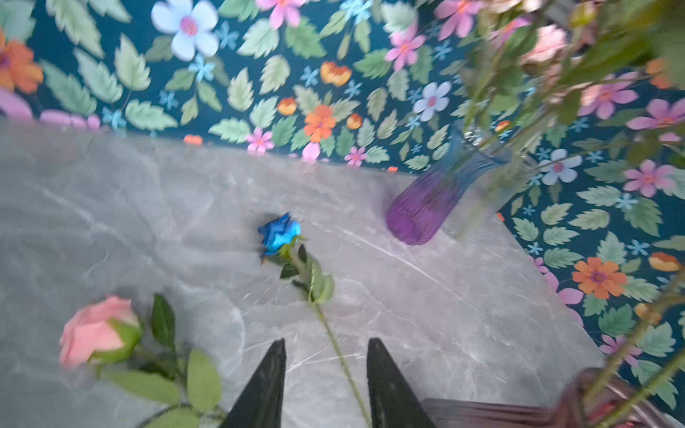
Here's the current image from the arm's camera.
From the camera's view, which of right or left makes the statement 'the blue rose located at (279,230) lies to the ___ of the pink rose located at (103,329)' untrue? left
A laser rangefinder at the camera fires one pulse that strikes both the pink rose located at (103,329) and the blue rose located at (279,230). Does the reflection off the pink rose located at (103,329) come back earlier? yes
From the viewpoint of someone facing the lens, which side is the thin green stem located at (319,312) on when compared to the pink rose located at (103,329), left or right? left
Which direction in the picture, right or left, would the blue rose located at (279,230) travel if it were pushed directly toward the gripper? right
